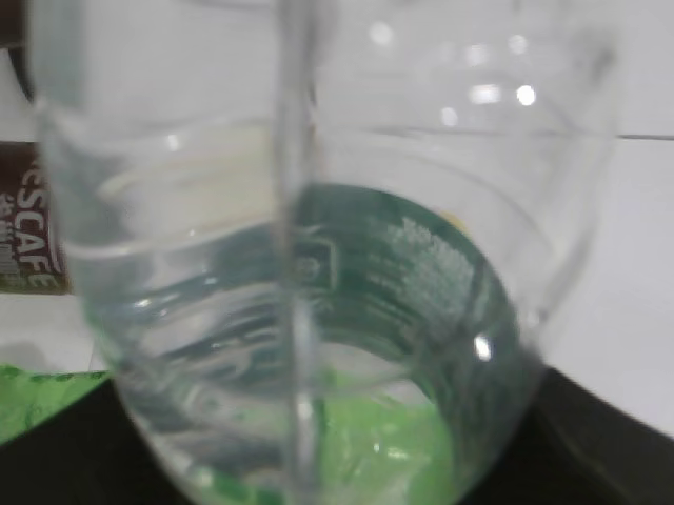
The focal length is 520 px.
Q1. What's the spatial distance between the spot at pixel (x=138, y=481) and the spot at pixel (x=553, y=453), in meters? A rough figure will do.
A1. 0.06 meters

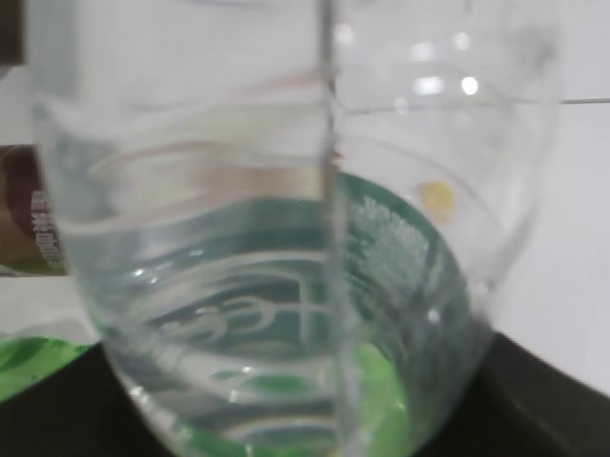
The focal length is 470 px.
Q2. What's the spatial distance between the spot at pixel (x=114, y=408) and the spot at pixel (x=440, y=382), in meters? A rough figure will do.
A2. 0.06 meters

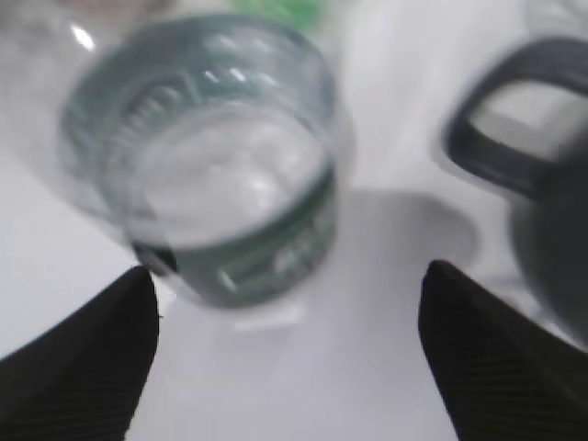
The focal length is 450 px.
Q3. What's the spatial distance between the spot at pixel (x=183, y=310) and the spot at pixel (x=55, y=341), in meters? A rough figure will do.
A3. 0.07 meters

